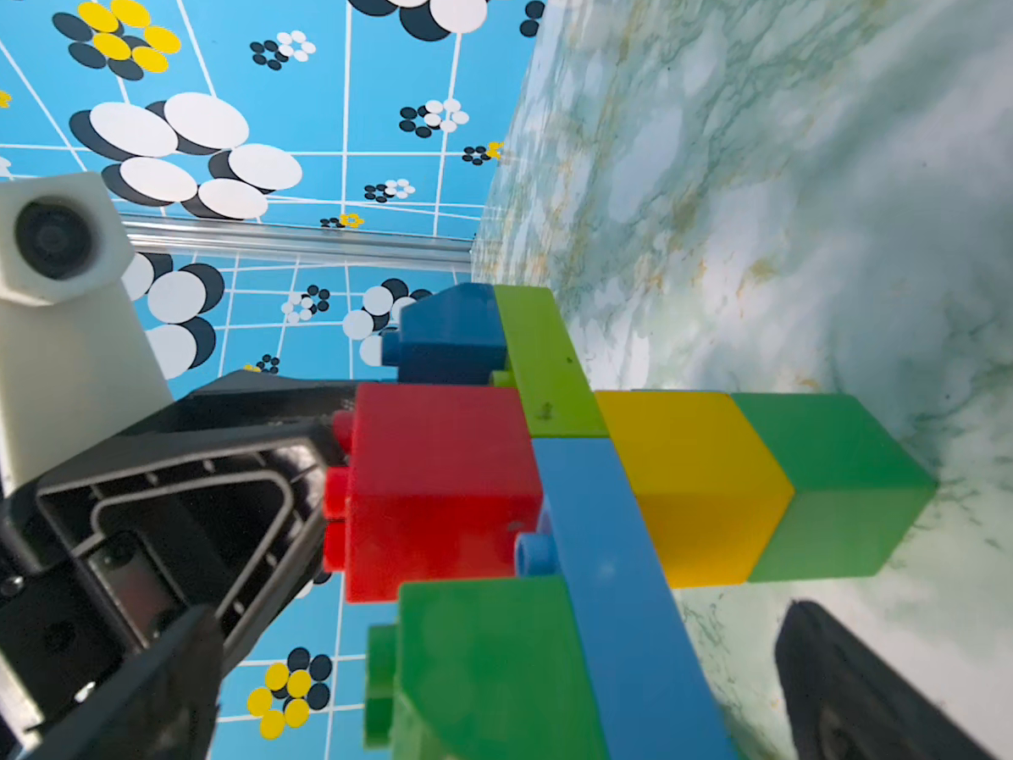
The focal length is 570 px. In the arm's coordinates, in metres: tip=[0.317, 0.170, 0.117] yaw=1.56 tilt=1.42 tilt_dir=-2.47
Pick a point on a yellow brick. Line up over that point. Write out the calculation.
Yellow brick: pixel (686, 485)
Spot straight below the gripper: (488, 638)
Error right in the picture: about -0.006 m (as if seen from straight overhead; perspective puts the point's pixel right of the landing spot)
Error up in the picture: about 0.026 m
Picture right, in the arm's axes = (cos(yaw), sin(yaw)) = (cos(1.56), sin(1.56)) = (0.011, 1.000)
Picture up, in the arm's axes = (-sin(yaw), cos(yaw)) = (-1.000, 0.011)
Move = error right * picture right + error up * picture up = -0.006 * (0.011, 1.000) + 0.026 * (-1.000, 0.011) = (-0.026, -0.006) m
Target = tip + move = (0.317, 0.170) + (-0.026, -0.006) = (0.291, 0.164) m
Length of the move = sqrt((-0.026)^2 + (-0.006)^2) = 0.027 m
Already lined up (within 0.02 m)? 0.027 >= 0.02, so no
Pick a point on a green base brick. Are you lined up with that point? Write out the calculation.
Green base brick: pixel (836, 485)
Spot straight below the gripper: (488, 638)
Error right in the picture: about -0.003 m
Error up in the picture: about 0.027 m
Picture right, in the arm's axes = (cos(yaw), sin(yaw)) = (cos(1.56), sin(1.56)) = (0.011, 1.000)
Picture up, in the arm's axes = (-sin(yaw), cos(yaw)) = (-1.000, 0.011)
Move = error right * picture right + error up * picture up = -0.003 * (0.011, 1.000) + 0.027 * (-1.000, 0.011) = (-0.027, -0.003) m
Target = tip + move = (0.317, 0.170) + (-0.027, -0.003) = (0.290, 0.167) m
Length of the move = sqrt((-0.027)^2 + (-0.003)^2) = 0.027 m
Lined up (within 0.02 m)? 0.027 >= 0.02, so no
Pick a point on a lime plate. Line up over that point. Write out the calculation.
Lime plate: pixel (536, 352)
Spot straight below the gripper: (488, 638)
Error right in the picture: about -0.029 m (as if seen from straight overhead; perspective puts the point's pixel right of the landing spot)
Error up in the picture: about 0.060 m
Picture right, in the arm's axes = (cos(yaw), sin(yaw)) = (cos(1.56), sin(1.56)) = (0.011, 1.000)
Picture up, in the arm's axes = (-sin(yaw), cos(yaw)) = (-1.000, 0.011)
Move = error right * picture right + error up * picture up = -0.029 * (0.011, 1.000) + 0.060 * (-1.000, 0.011) = (-0.060, -0.028) m
Target = tip + move = (0.317, 0.170) + (-0.060, -0.028) = (0.257, 0.142) m
Length of the move = sqrt((-0.060)^2 + (-0.028)^2) = 0.066 m
Already lined up (within 0.02 m)? 0.066 >= 0.02, so no
